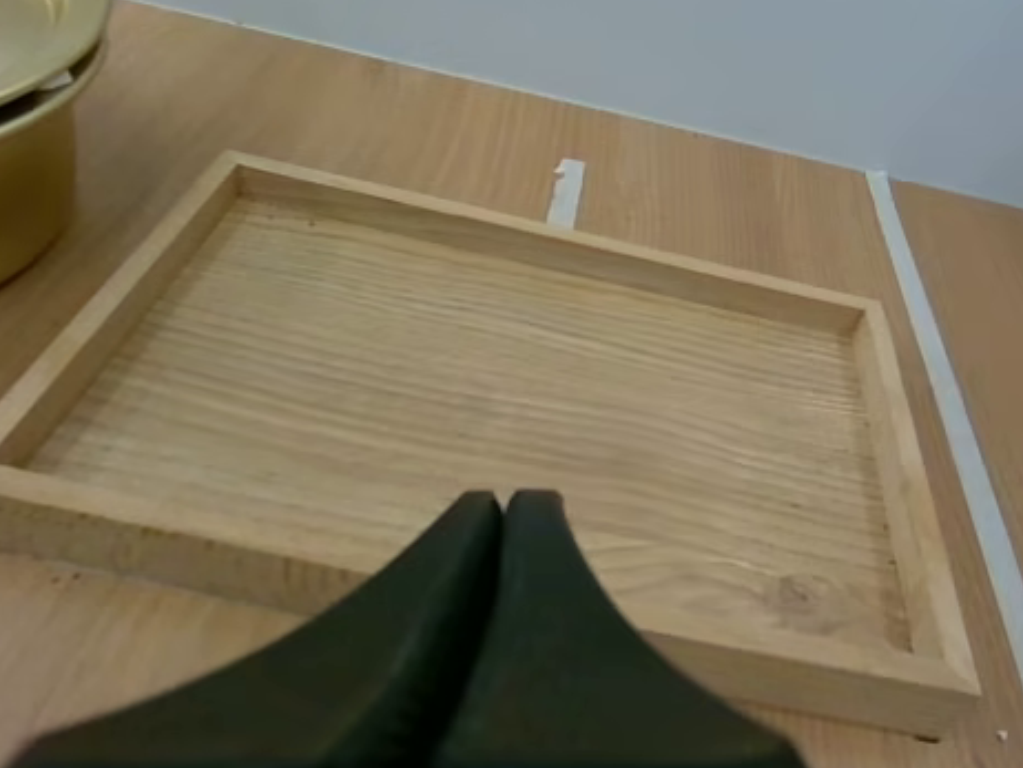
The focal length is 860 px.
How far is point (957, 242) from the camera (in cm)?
43.7
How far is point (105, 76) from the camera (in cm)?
38.8
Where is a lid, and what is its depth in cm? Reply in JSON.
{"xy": [3, 1], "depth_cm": 28.0}
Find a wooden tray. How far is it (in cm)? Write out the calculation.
Pixel: (322, 355)
Opposite edges: (56, 338), (936, 521)
Size in the image = sqrt((936 - 56)^2 + (521 - 338)^2) = 899 px
True size: about 26.1 cm
Distance from the camera = focal length * true size / size in the image = 860 * 26.1 / 899 = 25.0 cm
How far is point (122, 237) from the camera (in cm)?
31.2
